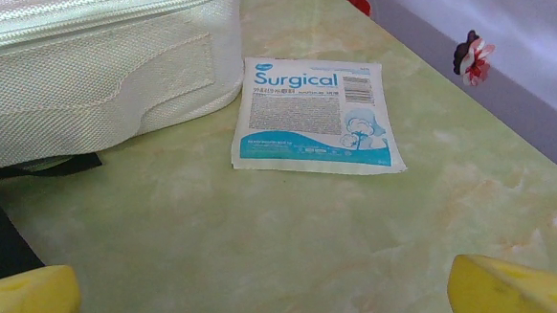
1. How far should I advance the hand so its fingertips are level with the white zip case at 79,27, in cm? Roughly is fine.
Approx. 11 cm.
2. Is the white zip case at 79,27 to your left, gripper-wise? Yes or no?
Yes
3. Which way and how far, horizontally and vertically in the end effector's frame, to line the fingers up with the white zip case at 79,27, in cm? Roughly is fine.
Left by 8 cm / up by 4 cm.
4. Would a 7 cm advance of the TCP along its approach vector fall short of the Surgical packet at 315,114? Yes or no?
Yes
